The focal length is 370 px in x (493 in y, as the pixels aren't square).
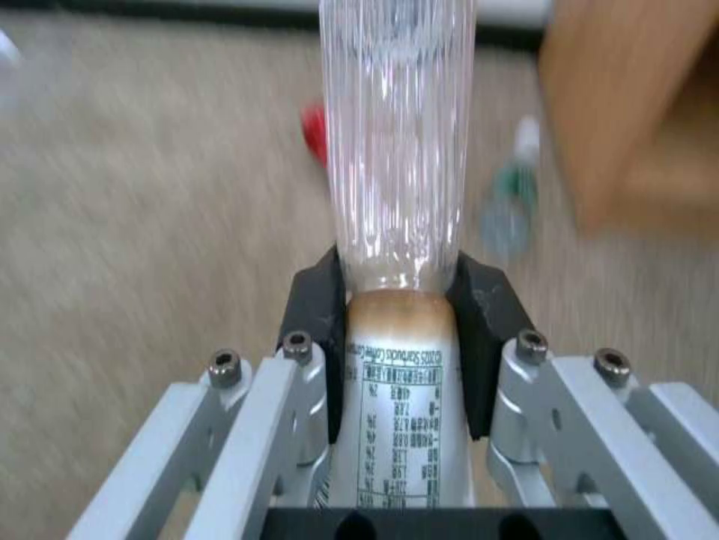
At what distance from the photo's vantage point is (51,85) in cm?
59.5

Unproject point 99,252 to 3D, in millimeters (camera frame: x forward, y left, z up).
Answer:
(445, 323, 16)

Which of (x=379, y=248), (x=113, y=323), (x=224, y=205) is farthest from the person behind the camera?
(x=224, y=205)

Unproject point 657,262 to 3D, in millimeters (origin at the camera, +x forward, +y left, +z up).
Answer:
(456, -374, 7)

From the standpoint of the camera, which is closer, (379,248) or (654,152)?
(379,248)

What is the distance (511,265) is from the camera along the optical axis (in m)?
0.457

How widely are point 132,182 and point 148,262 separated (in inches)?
4.59

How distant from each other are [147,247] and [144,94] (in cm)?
25.1

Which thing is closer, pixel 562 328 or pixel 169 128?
pixel 562 328

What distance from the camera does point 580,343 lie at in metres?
0.408

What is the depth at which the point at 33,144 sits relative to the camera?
531 millimetres

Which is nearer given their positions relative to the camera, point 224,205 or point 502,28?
point 224,205

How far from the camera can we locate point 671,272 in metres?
0.449

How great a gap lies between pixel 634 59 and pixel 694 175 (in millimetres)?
139

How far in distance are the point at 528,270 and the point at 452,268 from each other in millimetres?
379

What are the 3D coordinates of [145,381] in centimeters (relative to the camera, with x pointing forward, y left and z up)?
(37.4, 22.3, -8.7)

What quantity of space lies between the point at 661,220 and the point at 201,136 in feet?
2.056

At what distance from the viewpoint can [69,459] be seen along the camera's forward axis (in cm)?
34.0

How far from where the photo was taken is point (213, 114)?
562 millimetres

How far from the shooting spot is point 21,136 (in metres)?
0.539

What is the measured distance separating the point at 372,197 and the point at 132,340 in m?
0.384

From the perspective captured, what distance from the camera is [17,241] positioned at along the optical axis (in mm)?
452

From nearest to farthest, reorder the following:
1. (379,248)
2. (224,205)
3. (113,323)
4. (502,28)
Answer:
(379,248) < (113,323) < (224,205) < (502,28)
